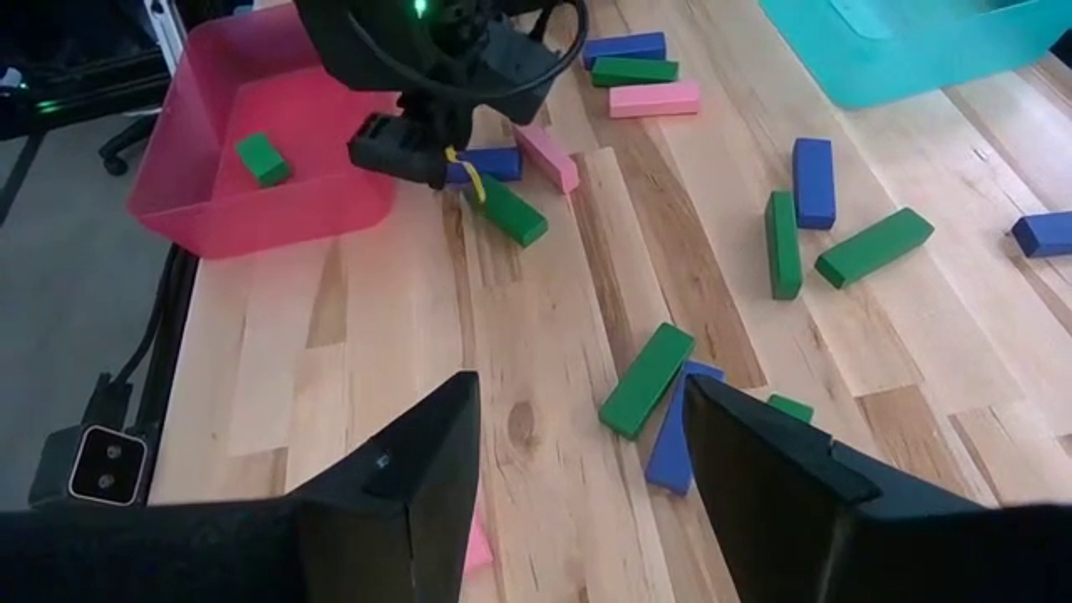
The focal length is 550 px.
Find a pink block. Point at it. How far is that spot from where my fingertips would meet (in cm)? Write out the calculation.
Where the fingertips would meet: pixel (600, 395), depth ≈ 10.9 cm
Pink block: pixel (660, 99), depth ≈ 45.5 cm
Forward = object depth - fingertip depth = 45.5 - 10.9 = 34.6 cm
Right of the fingertips ≈ 8.5 cm
Down from the fingertips ≈ -18.9 cm
Distance = √(forward² + right² + down²) = √(34.6² + 8.5² + (-18.9)²) = 40.3 cm
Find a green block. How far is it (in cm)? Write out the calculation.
Position in the image: (627, 409)
Edge pixels: (613, 430), (679, 331)
Size in pixels = √((679 - 613)² + (430 - 331)²) = 119 px
Real size ≈ 7.6 cm
Distance from the camera = focal length × real size / size in pixels = 550 × 7.6 / 119 = 35.1 cm
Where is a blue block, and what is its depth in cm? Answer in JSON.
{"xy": [813, 151], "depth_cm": 40.1}
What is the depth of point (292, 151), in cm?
50.7
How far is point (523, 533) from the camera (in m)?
0.307
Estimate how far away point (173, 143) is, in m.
0.450
